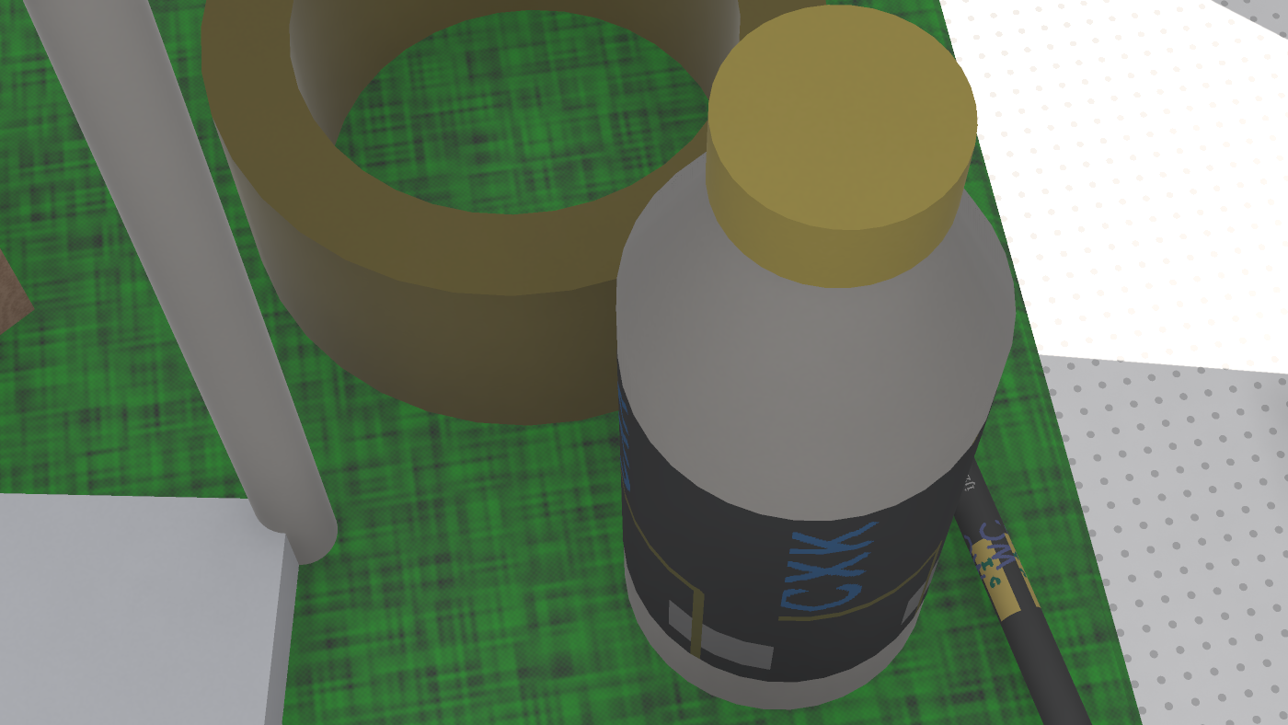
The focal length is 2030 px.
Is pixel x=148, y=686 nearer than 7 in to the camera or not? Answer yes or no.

No

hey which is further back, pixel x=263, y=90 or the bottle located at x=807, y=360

Pixel x=263, y=90 is deeper.

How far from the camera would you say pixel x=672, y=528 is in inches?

The camera is 11.3 in from pixel x=672, y=528.

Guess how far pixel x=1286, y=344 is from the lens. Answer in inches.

Roughly 45.4 in.

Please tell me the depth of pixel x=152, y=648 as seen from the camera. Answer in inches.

About 12.9 in from the camera.

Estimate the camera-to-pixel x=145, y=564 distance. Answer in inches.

I'd estimate 13.2 in.

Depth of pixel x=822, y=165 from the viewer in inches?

Maybe 8.8 in.

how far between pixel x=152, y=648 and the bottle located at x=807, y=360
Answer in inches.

Roughly 5.5 in in a straight line.

